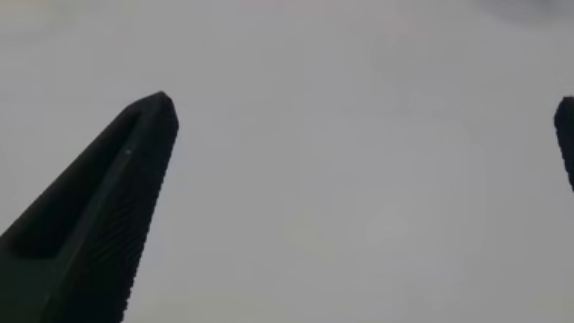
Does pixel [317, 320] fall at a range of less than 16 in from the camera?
Yes
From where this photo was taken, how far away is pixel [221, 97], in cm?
Approximately 34.0 cm
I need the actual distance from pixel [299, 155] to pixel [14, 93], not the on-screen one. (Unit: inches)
Approximately 7.7 in
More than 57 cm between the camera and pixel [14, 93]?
No
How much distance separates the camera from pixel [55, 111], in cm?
Approximately 32.8 cm
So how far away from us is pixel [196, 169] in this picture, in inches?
Approximately 11.7 in
